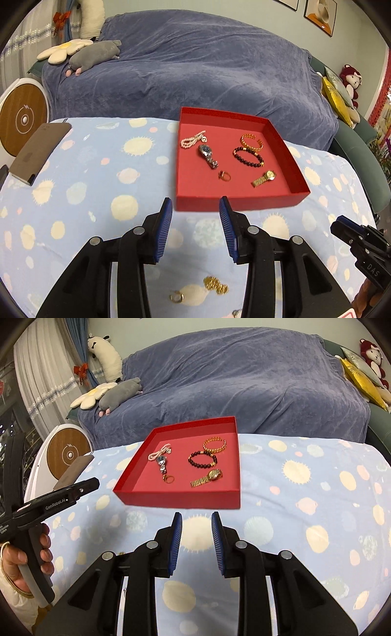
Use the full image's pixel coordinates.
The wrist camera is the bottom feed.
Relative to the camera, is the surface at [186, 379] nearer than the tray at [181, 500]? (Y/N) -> N
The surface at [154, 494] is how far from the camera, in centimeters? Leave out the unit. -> 24.3
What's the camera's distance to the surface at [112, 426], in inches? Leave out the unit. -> 37.9
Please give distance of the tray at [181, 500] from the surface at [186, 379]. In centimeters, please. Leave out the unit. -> 107.8
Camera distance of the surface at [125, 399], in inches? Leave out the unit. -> 41.5
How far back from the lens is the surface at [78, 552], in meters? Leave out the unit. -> 0.227
